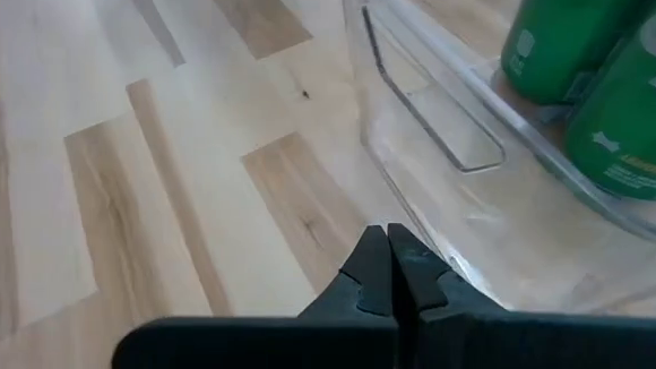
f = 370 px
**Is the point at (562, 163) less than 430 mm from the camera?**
Yep.

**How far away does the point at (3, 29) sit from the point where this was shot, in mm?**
305 mm.

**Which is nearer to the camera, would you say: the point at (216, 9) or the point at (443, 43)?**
The point at (443, 43).

